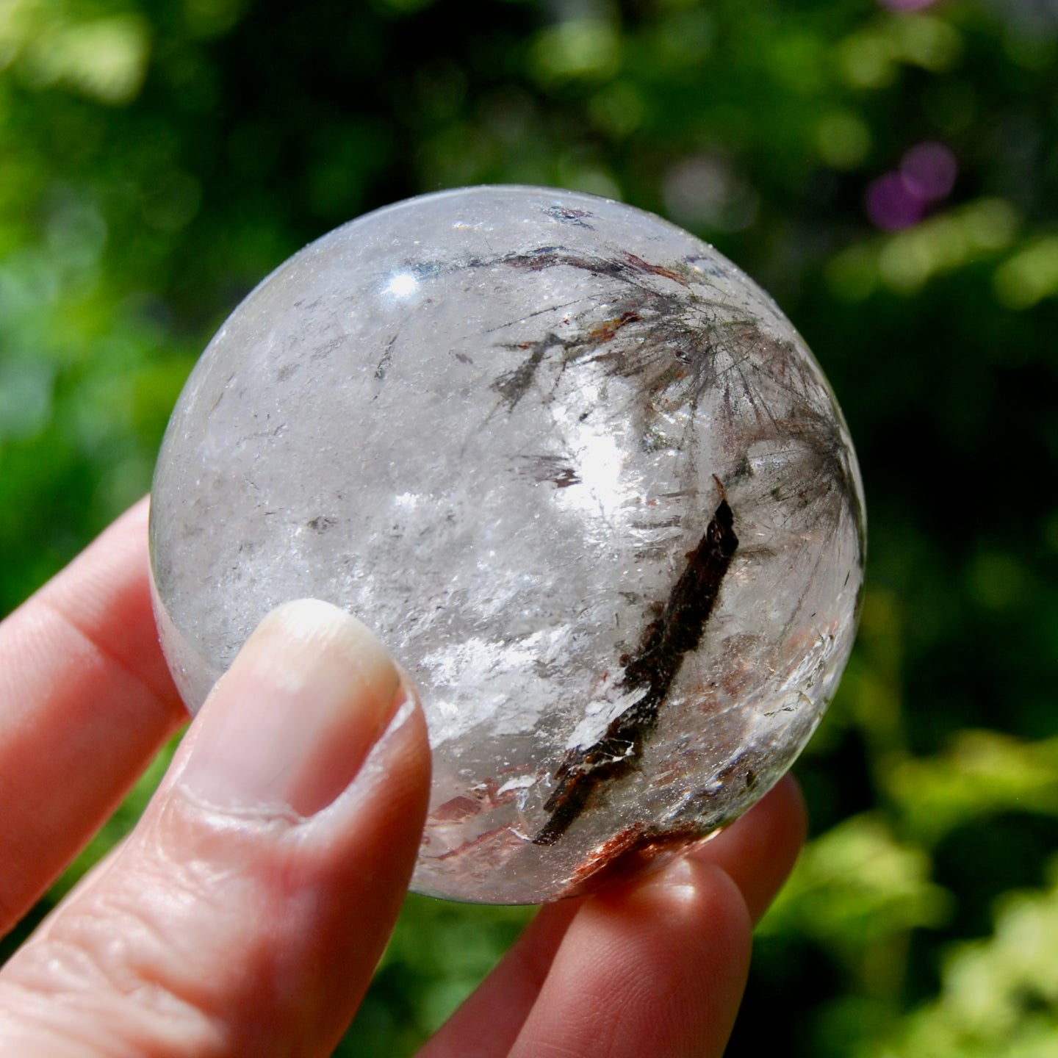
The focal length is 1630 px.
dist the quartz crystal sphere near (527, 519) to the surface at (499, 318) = 1.8 centimeters
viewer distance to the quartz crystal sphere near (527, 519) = 12.5 centimeters
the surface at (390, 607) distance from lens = 12.5 centimeters
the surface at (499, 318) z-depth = 13.1 centimeters
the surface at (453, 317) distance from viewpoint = 13.2 centimeters
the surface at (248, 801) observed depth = 12.3 centimeters
